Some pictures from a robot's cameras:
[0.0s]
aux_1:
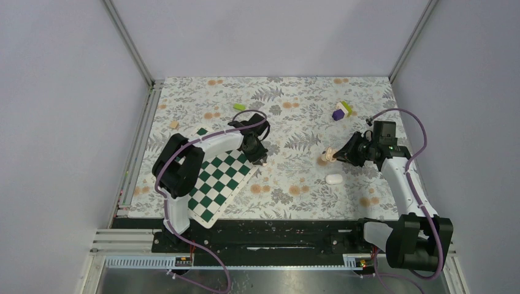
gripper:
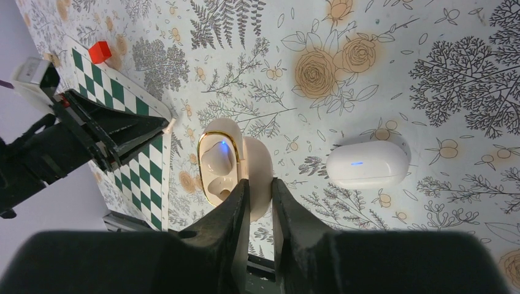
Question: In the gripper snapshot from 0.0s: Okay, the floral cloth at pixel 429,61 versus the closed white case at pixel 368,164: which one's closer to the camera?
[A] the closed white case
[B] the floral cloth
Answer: B

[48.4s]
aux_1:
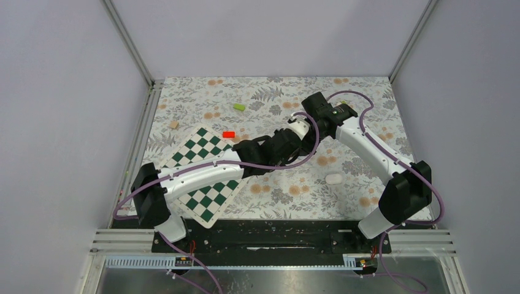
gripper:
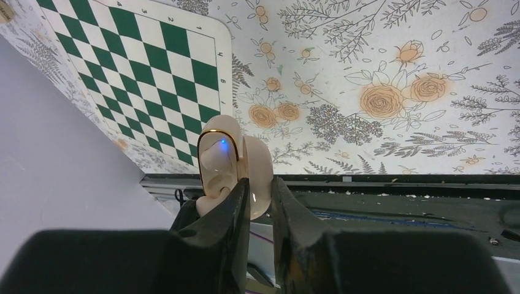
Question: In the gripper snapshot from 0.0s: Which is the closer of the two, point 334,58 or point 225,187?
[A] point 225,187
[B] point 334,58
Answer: A

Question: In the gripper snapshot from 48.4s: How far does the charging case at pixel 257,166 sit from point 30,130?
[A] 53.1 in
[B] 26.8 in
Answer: B

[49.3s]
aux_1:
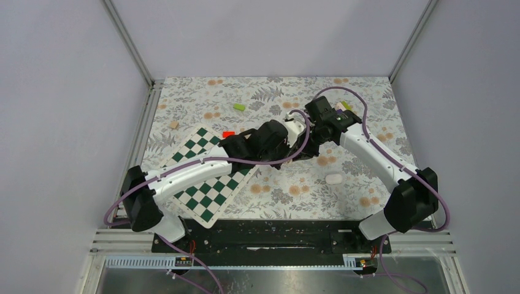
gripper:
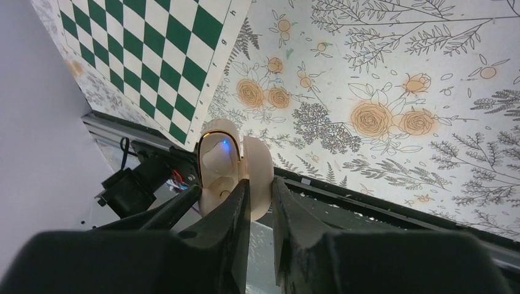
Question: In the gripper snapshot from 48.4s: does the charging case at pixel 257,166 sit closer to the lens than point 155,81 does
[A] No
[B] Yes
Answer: B

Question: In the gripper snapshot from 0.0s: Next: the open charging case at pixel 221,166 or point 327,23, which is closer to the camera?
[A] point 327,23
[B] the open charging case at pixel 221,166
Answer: B

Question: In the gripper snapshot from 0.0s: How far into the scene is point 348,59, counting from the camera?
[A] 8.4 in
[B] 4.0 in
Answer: A

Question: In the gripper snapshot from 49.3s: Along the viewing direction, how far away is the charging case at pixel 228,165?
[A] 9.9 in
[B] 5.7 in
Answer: B

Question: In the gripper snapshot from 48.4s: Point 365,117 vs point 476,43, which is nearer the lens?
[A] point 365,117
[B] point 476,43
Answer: B

